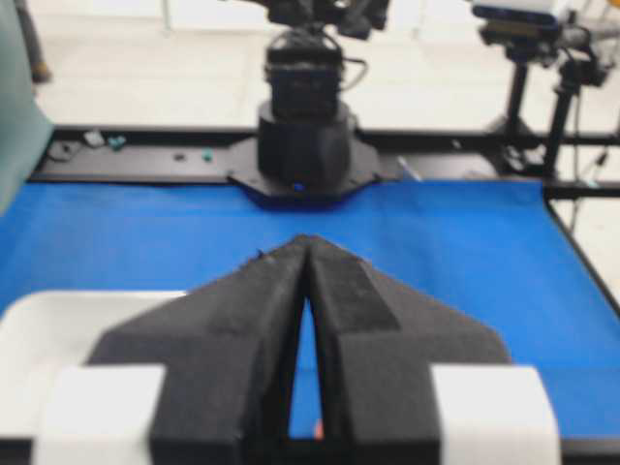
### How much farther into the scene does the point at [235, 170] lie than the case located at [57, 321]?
26.4 cm

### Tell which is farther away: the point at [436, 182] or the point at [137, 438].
The point at [436, 182]

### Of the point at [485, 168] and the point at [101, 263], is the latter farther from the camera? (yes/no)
No

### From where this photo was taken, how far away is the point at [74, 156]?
86.2 cm

